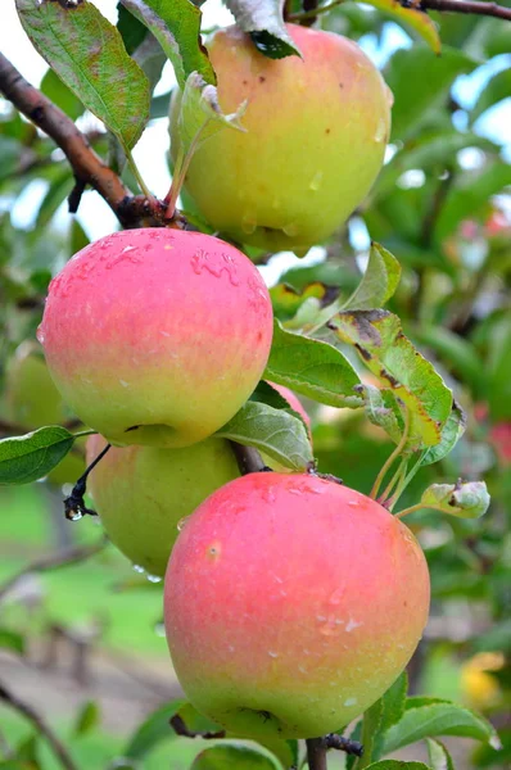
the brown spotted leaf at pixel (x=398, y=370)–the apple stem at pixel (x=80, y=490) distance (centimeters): 10.6
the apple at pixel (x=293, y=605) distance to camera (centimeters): 41.6
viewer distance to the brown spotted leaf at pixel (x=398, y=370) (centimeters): 45.5
